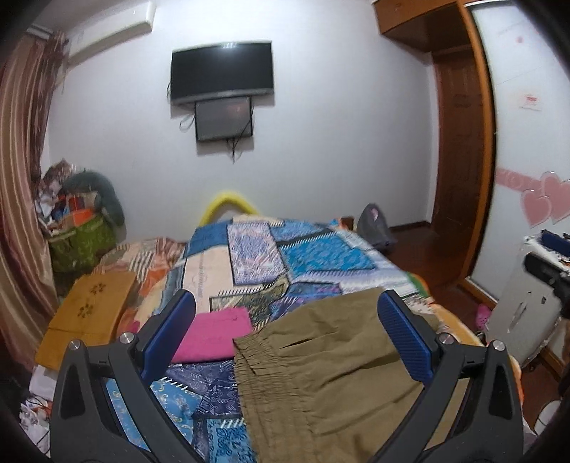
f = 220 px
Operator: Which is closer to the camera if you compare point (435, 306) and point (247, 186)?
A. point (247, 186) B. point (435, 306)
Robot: B
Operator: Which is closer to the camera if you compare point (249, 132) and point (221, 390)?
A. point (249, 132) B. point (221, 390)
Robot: B
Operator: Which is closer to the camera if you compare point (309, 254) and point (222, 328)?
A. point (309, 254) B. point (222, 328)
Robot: B
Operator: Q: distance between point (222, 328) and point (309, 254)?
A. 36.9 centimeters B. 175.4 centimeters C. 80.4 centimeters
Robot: A
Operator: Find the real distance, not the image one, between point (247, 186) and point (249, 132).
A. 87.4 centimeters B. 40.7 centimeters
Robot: B
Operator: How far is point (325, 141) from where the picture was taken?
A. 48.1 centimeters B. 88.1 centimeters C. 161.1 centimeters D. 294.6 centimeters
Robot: C
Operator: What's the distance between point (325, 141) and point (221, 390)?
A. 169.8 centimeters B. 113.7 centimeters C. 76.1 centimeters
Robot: A
